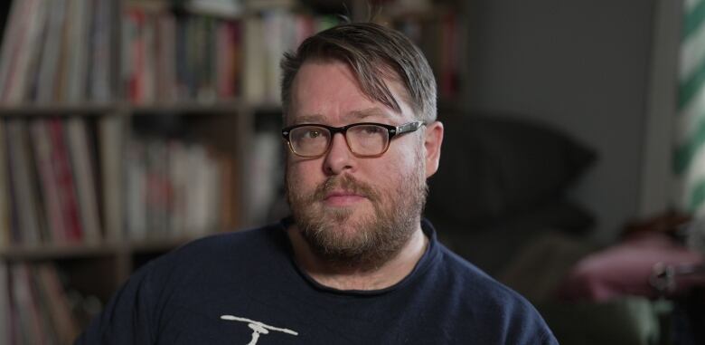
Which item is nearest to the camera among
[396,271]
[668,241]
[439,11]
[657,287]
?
[396,271]

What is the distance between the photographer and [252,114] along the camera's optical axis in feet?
10.9

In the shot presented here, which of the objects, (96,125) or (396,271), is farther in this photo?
(96,125)

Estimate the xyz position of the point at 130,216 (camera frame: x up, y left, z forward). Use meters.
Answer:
(-0.13, 0.66, 2.96)

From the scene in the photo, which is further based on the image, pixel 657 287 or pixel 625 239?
pixel 625 239

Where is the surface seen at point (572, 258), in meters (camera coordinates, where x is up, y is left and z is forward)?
(-0.21, -0.55, 2.46)

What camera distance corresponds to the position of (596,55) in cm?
298

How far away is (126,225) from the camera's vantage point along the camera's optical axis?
2.89 m

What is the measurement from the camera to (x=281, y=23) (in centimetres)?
317

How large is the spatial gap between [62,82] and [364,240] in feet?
5.22

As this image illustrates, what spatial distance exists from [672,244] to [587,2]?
3.29 feet

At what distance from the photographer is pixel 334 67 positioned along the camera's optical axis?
1.40 metres

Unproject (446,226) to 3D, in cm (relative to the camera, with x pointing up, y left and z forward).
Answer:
(-15, -27, 280)

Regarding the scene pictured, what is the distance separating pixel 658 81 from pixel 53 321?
1820 mm

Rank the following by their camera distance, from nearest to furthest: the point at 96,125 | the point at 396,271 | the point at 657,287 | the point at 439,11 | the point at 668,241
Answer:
the point at 396,271, the point at 657,287, the point at 668,241, the point at 96,125, the point at 439,11

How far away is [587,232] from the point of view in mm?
2996

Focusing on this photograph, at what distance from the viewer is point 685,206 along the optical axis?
104 inches

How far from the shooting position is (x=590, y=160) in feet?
9.63

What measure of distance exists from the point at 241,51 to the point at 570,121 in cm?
105

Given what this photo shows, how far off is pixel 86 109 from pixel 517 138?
4.06 feet

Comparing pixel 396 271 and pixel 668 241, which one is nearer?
pixel 396 271

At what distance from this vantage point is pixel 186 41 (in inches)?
118

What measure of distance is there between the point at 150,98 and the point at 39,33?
401mm
